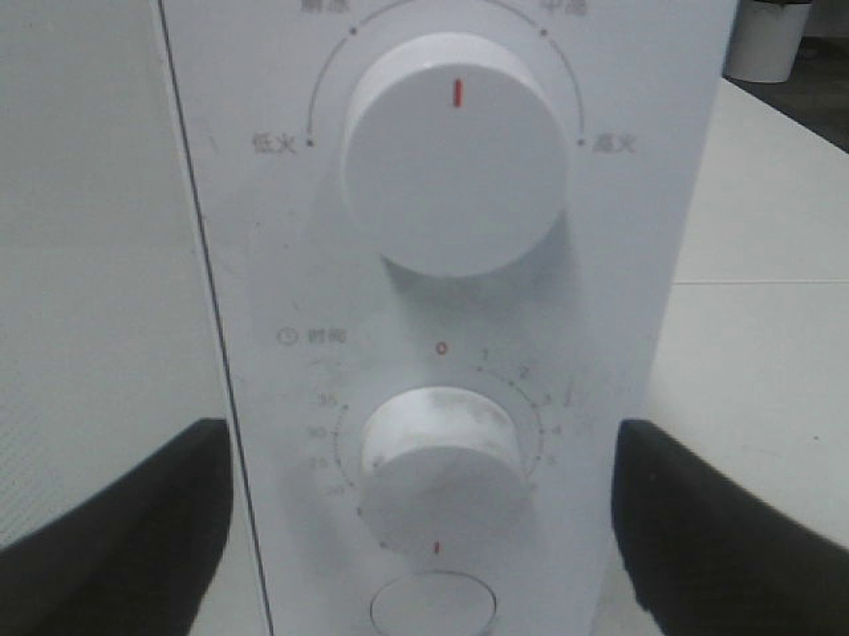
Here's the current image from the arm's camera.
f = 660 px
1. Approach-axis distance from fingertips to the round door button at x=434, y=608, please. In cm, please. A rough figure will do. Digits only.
4
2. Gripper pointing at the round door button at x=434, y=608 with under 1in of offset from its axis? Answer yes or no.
No.
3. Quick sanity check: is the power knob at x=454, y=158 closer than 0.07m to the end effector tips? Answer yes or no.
Yes.
